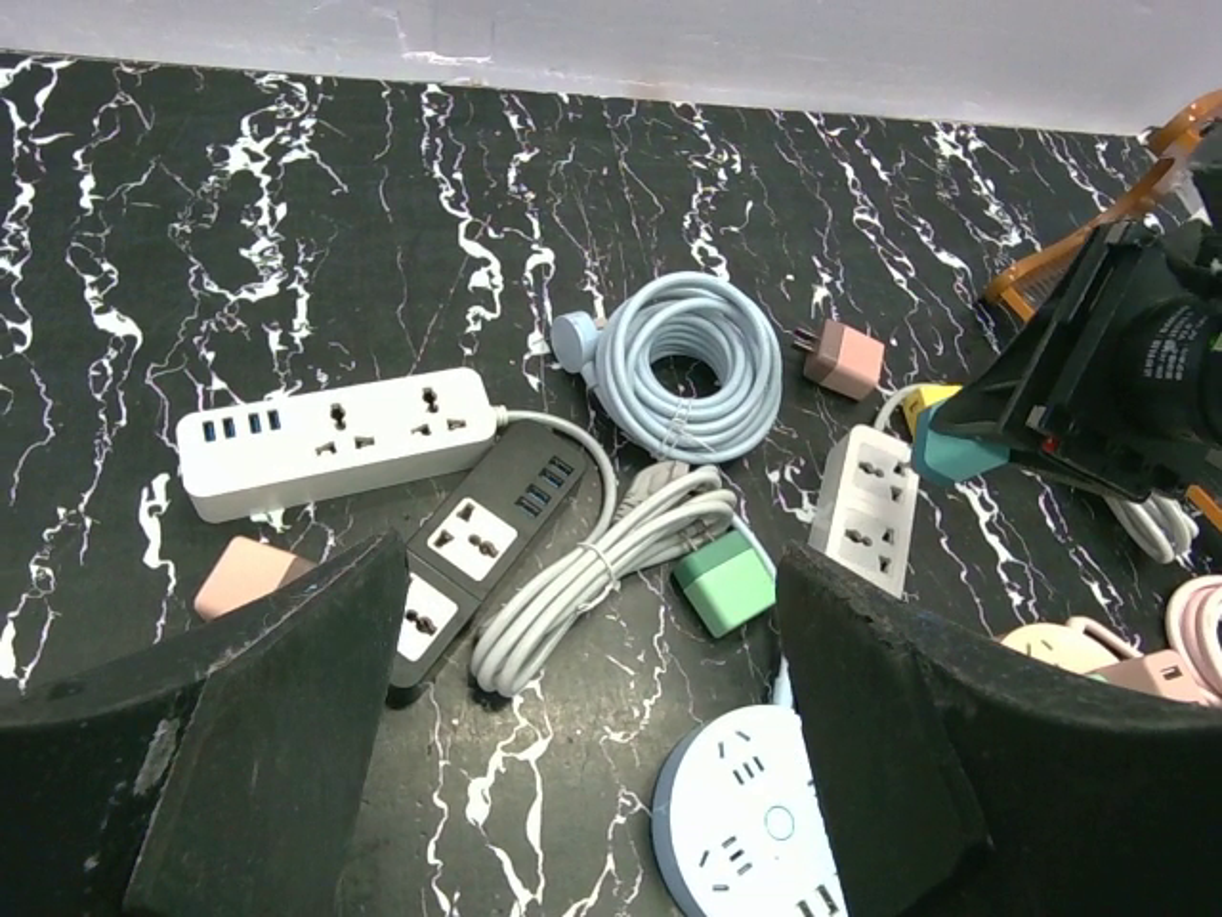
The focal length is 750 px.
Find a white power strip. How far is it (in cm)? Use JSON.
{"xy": [294, 449], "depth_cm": 38.0}
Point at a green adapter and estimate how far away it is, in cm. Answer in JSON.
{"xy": [722, 577], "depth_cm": 40.2}
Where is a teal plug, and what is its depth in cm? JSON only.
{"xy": [944, 459], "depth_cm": 38.7}
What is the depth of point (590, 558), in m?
0.381
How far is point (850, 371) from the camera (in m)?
0.496
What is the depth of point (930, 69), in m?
0.683
